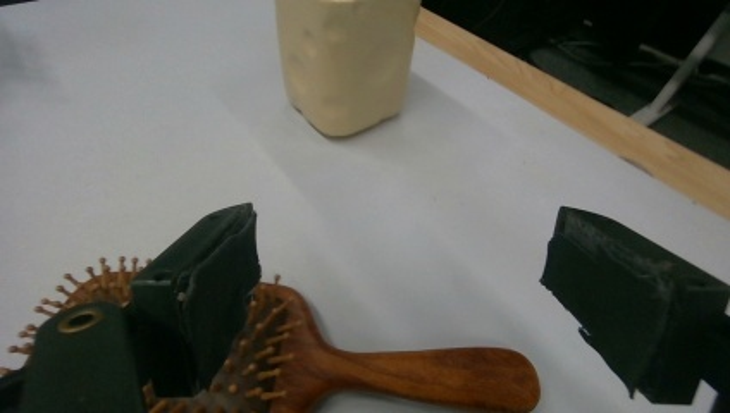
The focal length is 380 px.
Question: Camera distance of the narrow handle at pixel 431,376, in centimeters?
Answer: Its depth is about 17.3 centimeters.

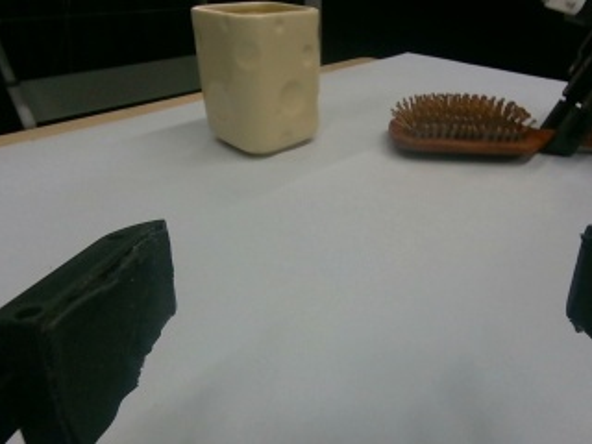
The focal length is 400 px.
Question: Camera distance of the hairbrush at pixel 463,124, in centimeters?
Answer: Its depth is about 33.1 centimeters.

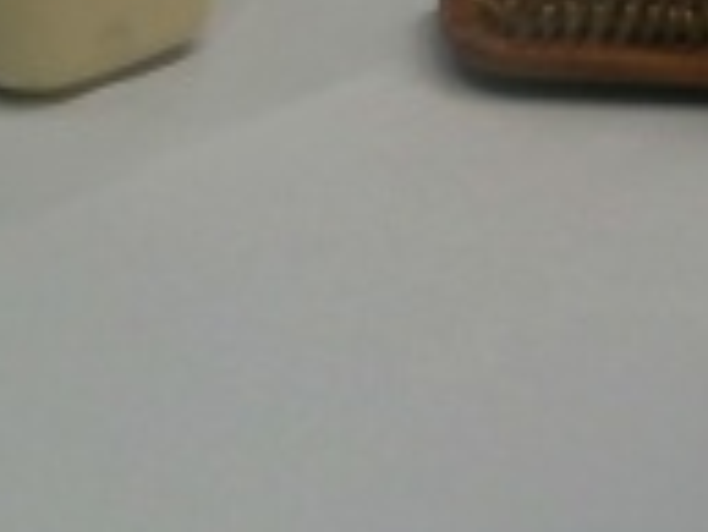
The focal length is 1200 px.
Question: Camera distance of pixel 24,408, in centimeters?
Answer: Its depth is about 22.9 centimeters.

